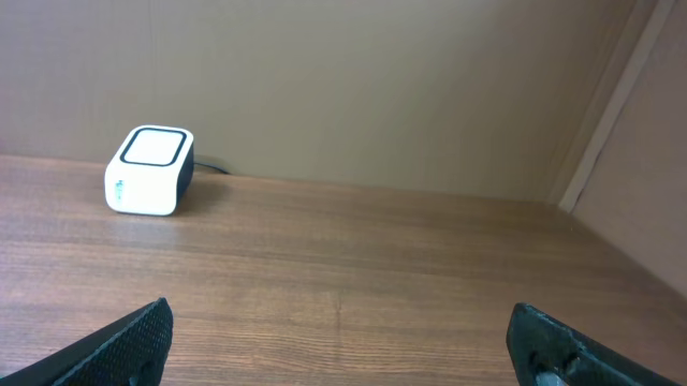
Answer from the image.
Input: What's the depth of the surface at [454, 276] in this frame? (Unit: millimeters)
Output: 443
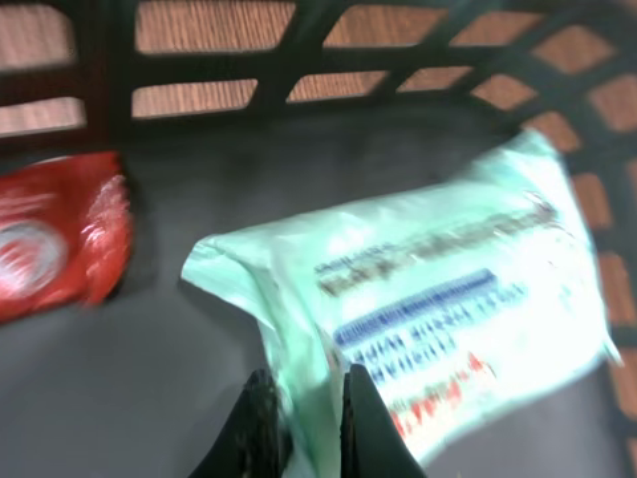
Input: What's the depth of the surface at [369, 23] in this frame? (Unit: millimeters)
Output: 84
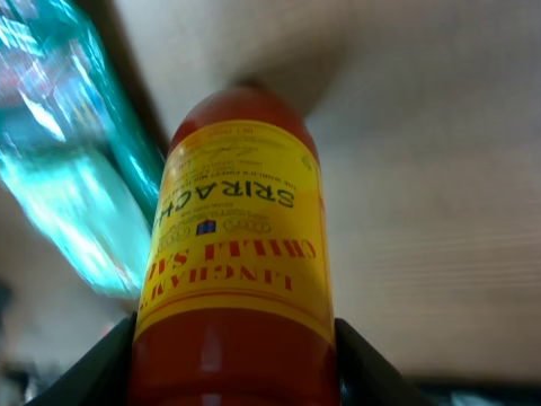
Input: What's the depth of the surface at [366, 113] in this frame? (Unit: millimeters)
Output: 179
